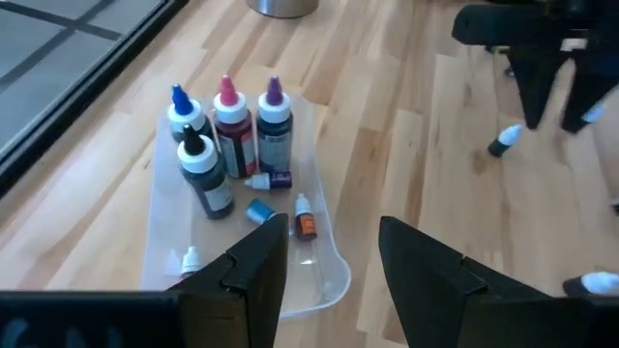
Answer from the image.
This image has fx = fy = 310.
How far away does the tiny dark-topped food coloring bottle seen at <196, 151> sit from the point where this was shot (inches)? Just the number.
9
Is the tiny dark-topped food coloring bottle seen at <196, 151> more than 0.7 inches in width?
Yes.
